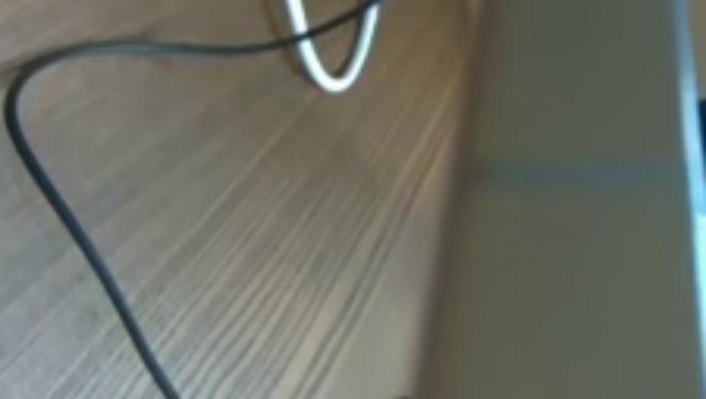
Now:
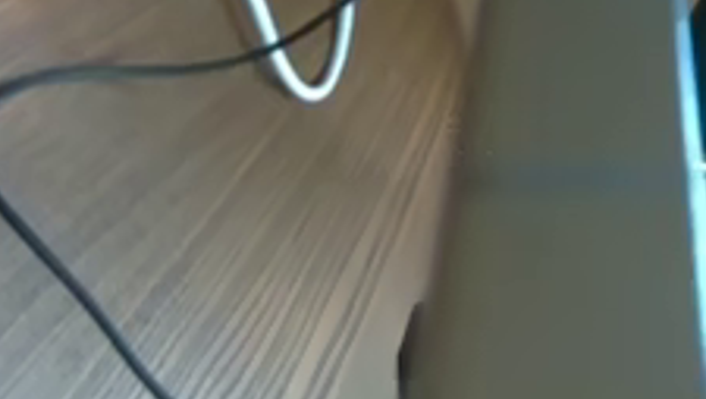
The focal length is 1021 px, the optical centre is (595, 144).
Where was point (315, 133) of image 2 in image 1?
[333, 123]
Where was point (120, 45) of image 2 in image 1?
[160, 19]
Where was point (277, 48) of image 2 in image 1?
[305, 38]
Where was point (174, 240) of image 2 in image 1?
[193, 214]
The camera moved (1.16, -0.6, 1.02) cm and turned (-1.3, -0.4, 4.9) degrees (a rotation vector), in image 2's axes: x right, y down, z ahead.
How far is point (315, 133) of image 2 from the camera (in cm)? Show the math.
In image 1: (333, 123)
Lens distortion: small
Corrected for the turn = (333, 123) rotated by (1.3, 0.4, -4.9) degrees = (339, 122)
Disparity in x = 339 - 315 = 24 px
Pixels from centre = 339 - 595 = -256 px
Depth = (focal length · move right - pixels from centre · move ahead) / disparity = (1021 · 1.16 - (-256) · 1.02) / 24 = (1184.36 - (-261.12)) / 24 = 1445.48 / 24 = 60.2 cm
